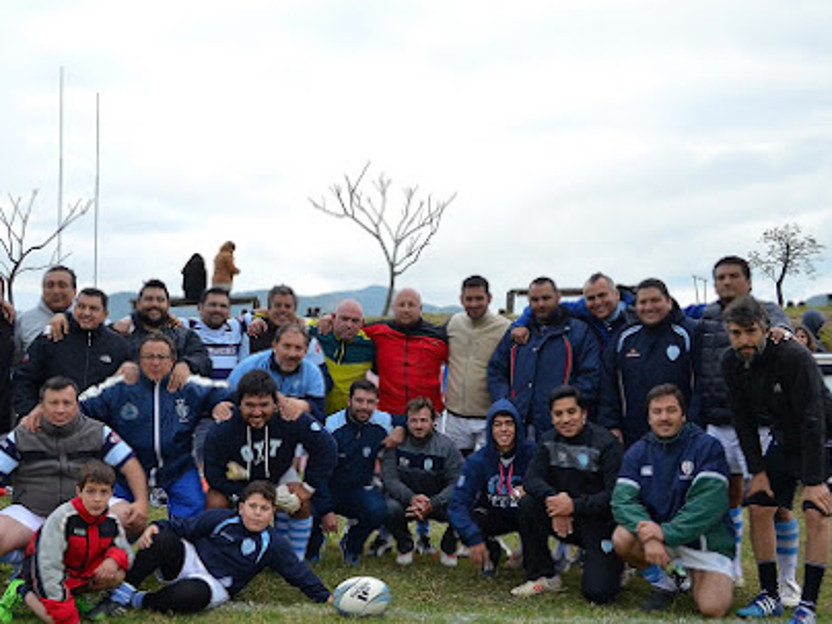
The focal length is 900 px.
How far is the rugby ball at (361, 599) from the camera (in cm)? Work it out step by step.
Edge pixels: (332, 596), (391, 596)
True size ≈ 32.8 cm
Apparent size = 391 - 332 = 59 px
Distance = focal length · true size / apparent size = 900 · 32.8 / 59 = 500.3 cm
